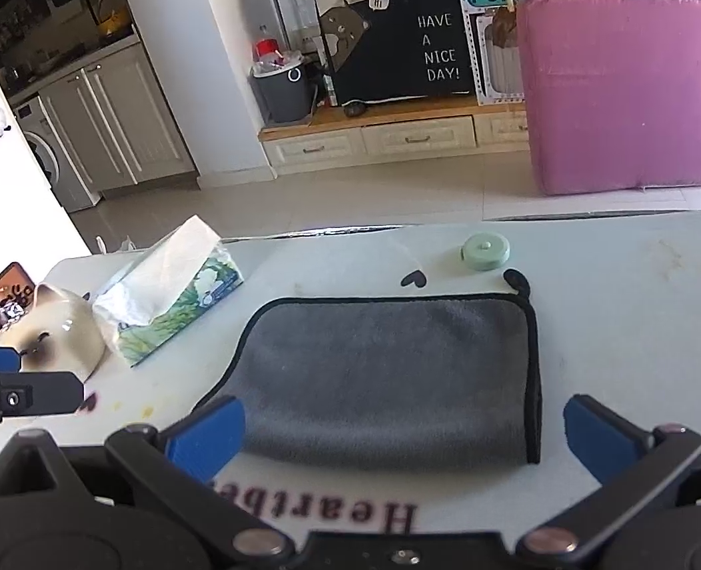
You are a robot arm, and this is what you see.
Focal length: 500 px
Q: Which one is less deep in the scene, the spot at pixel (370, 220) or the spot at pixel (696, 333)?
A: the spot at pixel (696, 333)
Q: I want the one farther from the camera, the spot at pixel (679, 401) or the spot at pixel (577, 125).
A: the spot at pixel (577, 125)
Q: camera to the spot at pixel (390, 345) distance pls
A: 45.3 centimeters
